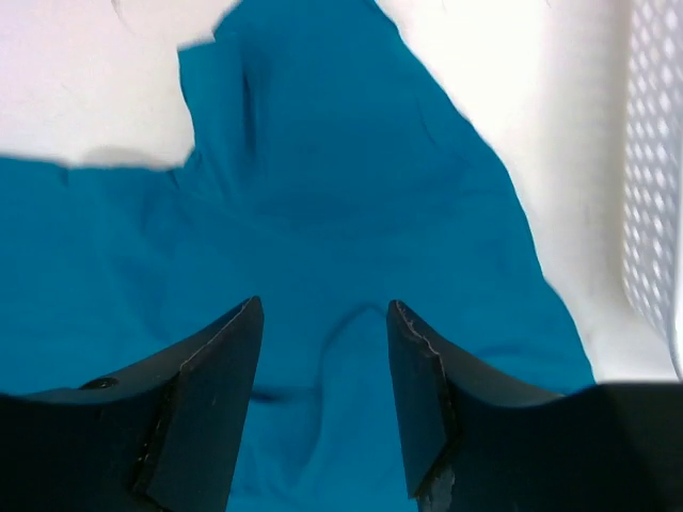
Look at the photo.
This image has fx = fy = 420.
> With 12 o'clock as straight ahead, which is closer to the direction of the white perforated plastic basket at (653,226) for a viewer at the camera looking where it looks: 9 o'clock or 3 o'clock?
3 o'clock
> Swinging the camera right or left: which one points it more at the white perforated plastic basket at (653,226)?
right
